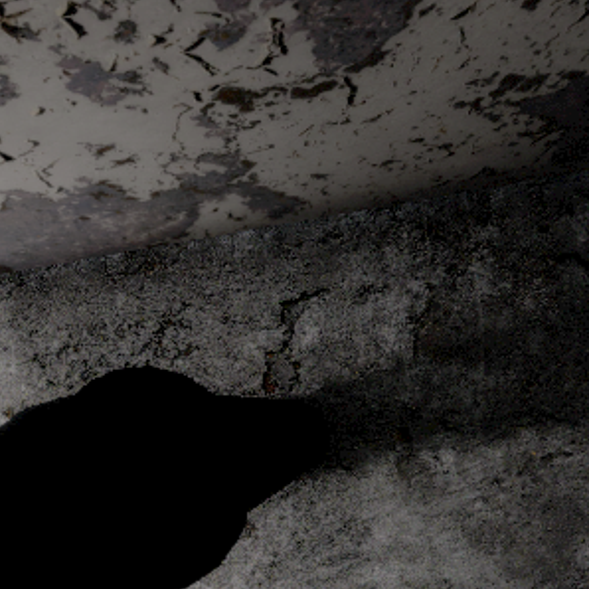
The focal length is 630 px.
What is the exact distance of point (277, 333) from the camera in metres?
5.26

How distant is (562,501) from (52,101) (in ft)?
14.0

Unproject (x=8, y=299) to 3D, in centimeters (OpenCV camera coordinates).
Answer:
(-268, 5, 571)

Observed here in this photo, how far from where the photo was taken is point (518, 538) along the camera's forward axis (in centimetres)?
469

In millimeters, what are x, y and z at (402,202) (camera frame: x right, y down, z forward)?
(803, -666, 5267)

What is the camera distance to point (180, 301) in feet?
17.8

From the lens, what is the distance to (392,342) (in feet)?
16.7

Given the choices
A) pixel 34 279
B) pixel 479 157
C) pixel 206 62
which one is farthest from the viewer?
pixel 34 279

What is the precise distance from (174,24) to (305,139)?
133cm

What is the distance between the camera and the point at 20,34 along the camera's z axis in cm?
258

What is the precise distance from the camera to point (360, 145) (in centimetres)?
409

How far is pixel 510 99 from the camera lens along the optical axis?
379 centimetres

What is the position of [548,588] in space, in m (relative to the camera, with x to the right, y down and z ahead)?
(1.86, 2.17, 4.60)

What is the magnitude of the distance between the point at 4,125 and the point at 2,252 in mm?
2216

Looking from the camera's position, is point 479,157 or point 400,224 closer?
point 479,157

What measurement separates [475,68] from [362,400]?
2.54m

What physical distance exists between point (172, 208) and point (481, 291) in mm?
2397

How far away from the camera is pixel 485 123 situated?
4.04 meters

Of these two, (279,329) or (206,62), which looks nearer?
(206,62)

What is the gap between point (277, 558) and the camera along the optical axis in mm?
4921

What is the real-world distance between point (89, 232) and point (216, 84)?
223cm

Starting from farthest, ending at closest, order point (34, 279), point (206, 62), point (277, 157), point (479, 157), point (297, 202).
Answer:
point (34, 279)
point (297, 202)
point (479, 157)
point (277, 157)
point (206, 62)

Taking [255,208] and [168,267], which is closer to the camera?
[255,208]
